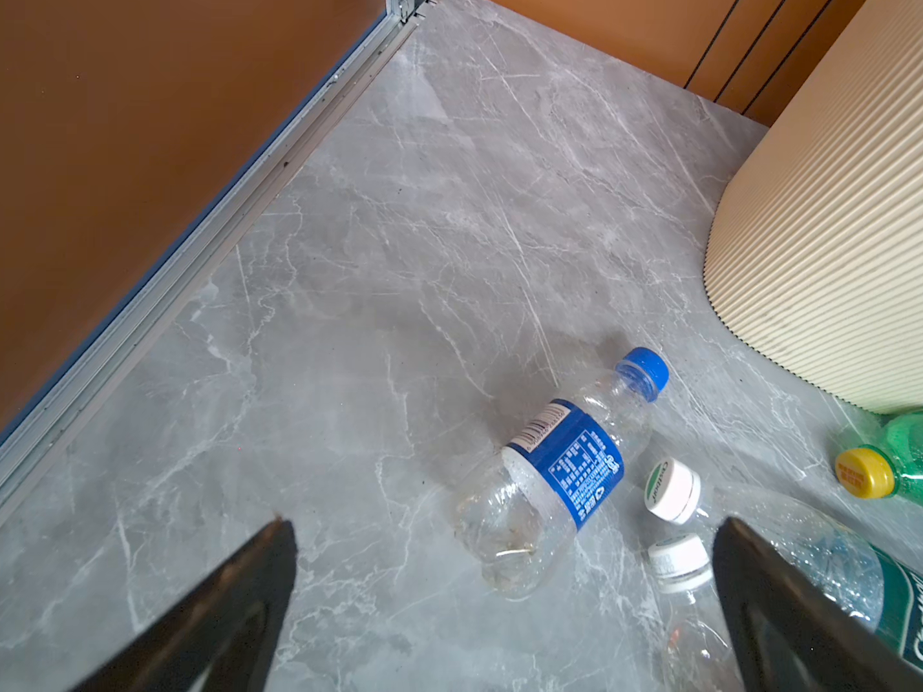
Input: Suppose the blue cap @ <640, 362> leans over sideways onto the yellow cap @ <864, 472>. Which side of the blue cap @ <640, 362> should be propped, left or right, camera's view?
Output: Right
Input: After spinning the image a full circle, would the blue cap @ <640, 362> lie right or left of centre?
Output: Right
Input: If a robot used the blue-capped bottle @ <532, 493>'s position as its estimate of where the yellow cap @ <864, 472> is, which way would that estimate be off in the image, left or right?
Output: Left
